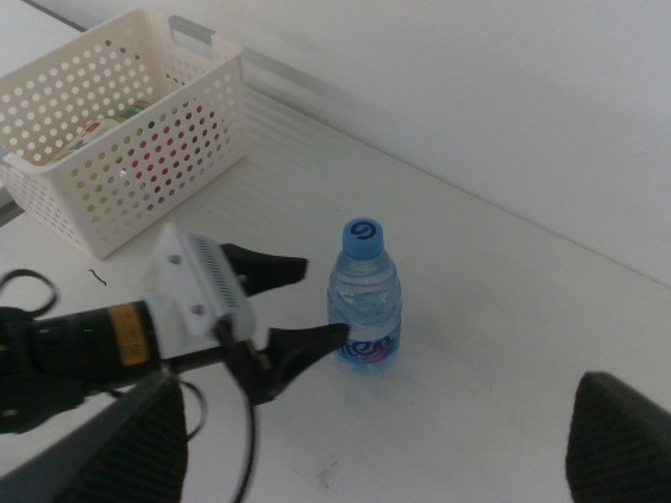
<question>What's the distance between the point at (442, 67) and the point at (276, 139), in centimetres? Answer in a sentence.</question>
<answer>The direct distance between the point at (442, 67) and the point at (276, 139) works out to 25.9cm.</answer>
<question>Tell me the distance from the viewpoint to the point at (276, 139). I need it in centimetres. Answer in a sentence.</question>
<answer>The point at (276, 139) lies at roughly 83.1cm from the camera.</answer>
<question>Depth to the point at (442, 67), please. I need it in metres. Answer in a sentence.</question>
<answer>Along the camera's viewing axis, the point at (442, 67) is 0.659m out.</answer>
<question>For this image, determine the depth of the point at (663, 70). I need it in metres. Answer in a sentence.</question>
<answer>From where the picture was taken, the point at (663, 70) is about 0.513m away.</answer>
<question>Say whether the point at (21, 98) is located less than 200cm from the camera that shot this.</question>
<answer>Yep.</answer>
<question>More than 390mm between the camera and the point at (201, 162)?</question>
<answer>Yep.</answer>
